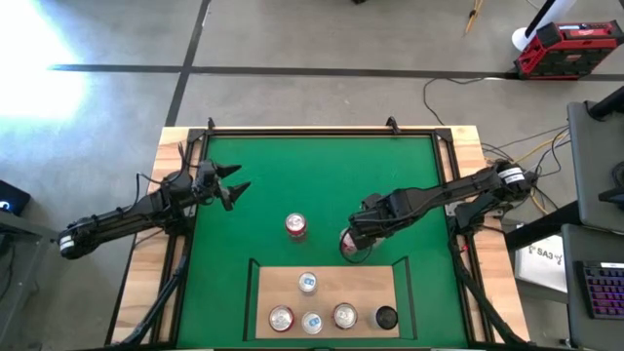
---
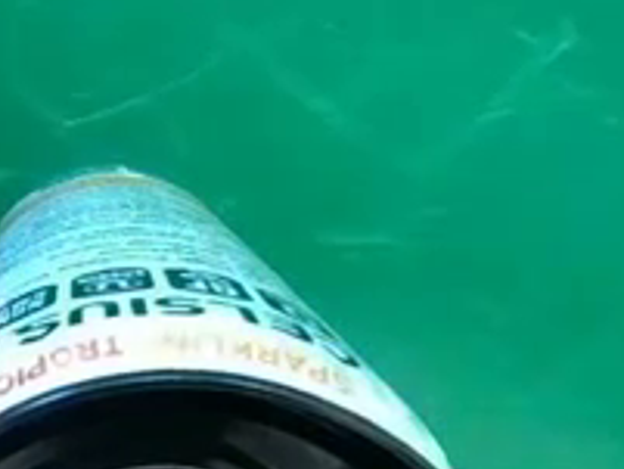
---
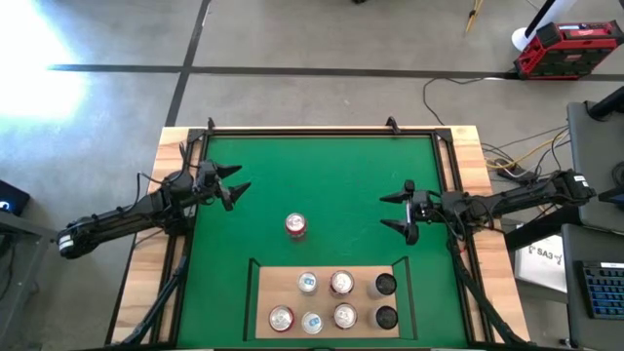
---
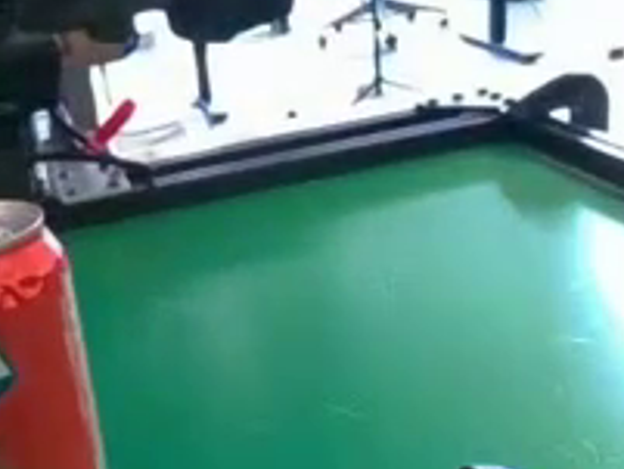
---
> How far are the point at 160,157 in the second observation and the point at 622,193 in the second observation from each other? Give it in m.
0.096
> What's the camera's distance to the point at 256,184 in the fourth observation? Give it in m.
0.722
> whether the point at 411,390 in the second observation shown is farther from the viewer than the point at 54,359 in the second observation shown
Yes.
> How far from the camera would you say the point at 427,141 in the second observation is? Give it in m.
0.221
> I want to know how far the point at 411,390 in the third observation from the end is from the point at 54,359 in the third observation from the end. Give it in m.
0.163
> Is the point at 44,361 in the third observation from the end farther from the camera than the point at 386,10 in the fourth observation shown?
No.
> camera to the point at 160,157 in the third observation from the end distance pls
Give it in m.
0.211
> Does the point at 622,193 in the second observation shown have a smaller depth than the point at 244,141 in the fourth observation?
Yes.
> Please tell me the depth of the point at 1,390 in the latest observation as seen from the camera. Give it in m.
0.322
